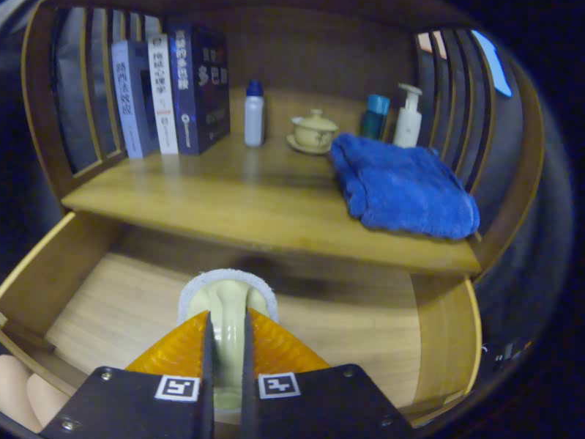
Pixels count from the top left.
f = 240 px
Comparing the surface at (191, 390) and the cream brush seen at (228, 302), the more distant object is the cream brush seen at (228, 302).
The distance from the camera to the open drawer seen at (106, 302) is 23.2 cm.
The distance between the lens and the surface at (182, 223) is 20.9 cm.
